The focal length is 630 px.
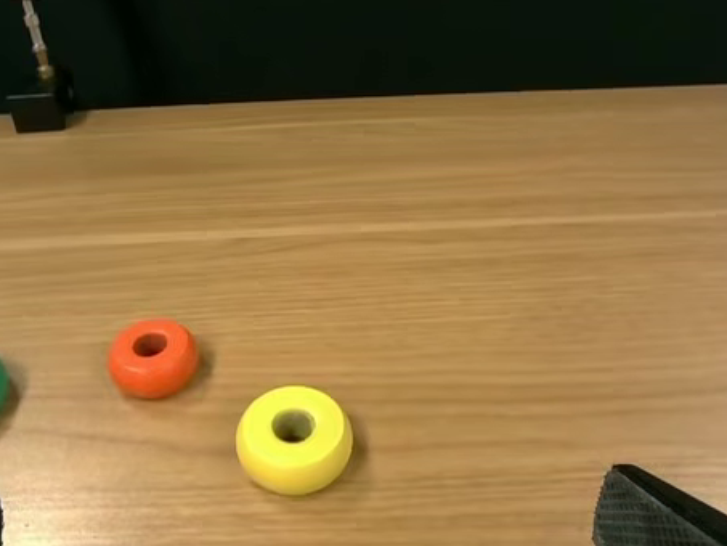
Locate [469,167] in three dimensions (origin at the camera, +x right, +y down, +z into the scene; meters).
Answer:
(0.080, -0.081, 0.489)

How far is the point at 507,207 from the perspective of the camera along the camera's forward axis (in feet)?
1.45

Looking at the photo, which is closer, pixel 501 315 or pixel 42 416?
pixel 42 416

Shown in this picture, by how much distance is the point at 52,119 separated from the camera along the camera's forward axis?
1.761ft

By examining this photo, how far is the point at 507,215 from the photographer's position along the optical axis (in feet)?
1.42

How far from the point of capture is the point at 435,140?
52.6cm

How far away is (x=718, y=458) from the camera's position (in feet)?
0.92

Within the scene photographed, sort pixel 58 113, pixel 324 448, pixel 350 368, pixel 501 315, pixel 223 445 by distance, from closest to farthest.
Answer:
pixel 324 448, pixel 223 445, pixel 350 368, pixel 501 315, pixel 58 113

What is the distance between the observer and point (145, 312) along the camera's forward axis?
0.34 metres

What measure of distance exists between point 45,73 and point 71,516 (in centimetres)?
46.4

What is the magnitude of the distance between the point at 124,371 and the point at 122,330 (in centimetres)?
5.4

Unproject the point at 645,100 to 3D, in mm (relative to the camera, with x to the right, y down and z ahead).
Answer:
(257, -158, 598)

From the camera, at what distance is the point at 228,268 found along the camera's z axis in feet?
1.24

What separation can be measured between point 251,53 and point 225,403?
44.6 cm

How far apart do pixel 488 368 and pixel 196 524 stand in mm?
158

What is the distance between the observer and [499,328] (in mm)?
343

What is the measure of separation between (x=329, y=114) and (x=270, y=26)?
5.07 inches

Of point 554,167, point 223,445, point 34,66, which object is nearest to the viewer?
point 223,445

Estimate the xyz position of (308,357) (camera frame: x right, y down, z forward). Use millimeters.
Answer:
(-28, 43, 320)

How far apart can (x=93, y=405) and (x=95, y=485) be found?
0.05 m

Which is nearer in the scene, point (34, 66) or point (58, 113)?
point (58, 113)

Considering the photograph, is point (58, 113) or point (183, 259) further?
point (58, 113)

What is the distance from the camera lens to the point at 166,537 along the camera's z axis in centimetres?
23.7
